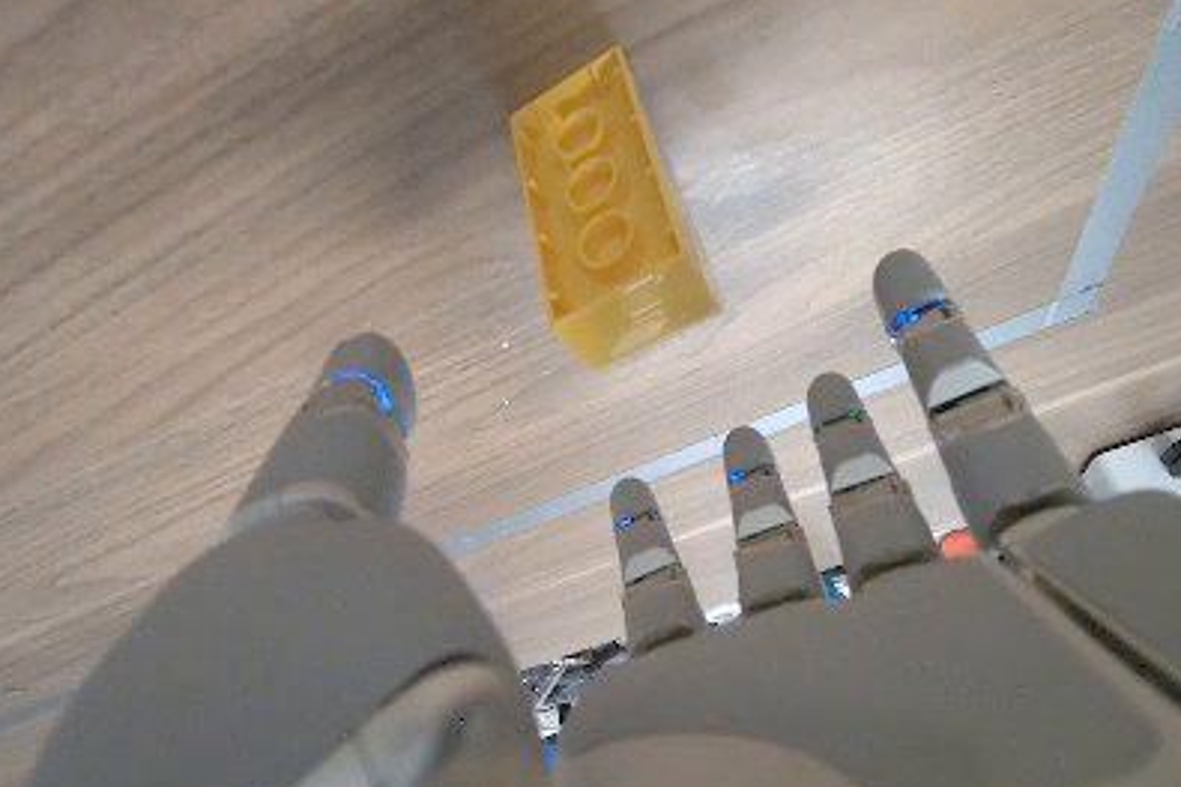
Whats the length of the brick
Roughly 0.066 m.
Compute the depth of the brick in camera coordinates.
Roughly 0.144 m.
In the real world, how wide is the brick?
Roughly 0.033 m.
